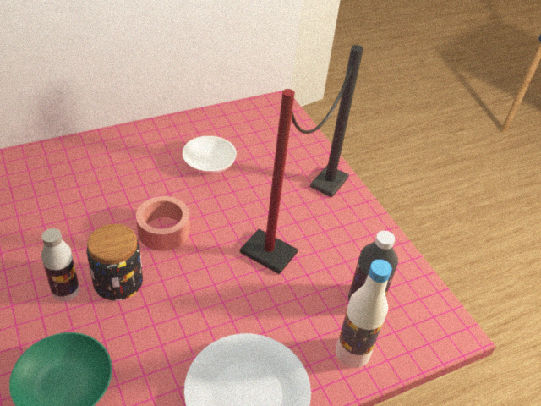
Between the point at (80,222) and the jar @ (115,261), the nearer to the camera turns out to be the jar @ (115,261).
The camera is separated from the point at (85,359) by 0.978 m.
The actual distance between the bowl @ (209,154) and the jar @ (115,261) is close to 0.442 m.
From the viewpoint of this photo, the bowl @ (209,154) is 1.370 m away.
